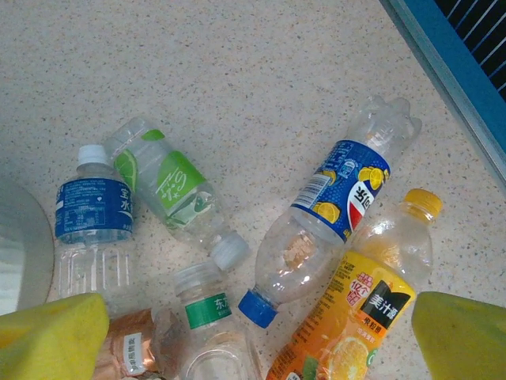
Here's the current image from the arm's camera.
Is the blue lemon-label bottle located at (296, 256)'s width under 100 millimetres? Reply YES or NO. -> YES
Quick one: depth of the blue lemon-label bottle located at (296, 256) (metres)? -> 0.248 metres
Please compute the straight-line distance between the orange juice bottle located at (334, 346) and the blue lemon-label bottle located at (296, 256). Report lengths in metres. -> 0.069 metres
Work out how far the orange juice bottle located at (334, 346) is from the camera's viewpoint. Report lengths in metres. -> 0.219 metres
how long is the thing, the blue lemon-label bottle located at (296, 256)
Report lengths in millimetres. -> 231 millimetres
